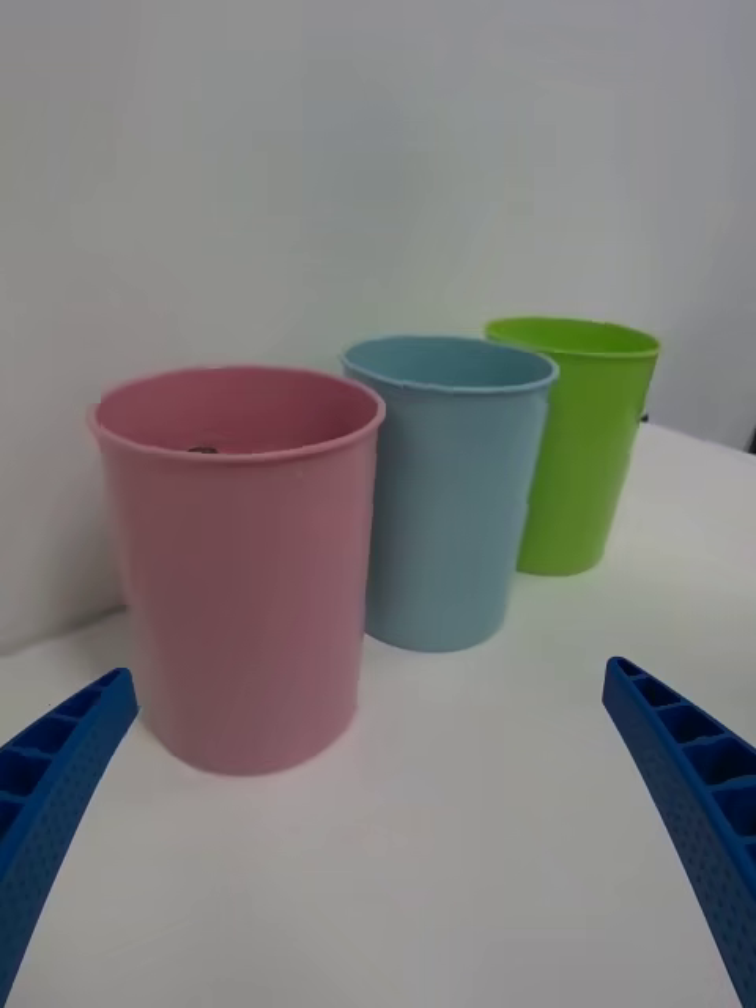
Estimate the physical length of the pink bin located at 244,577 from the picture. -> around 27.0 centimetres
Can I get the width of the pink bin located at 244,577? -> My estimate is 14.4 centimetres.
the light blue bin located at 451,498 or the pink bin located at 244,577 nearer to camera -> The closer one is the pink bin.
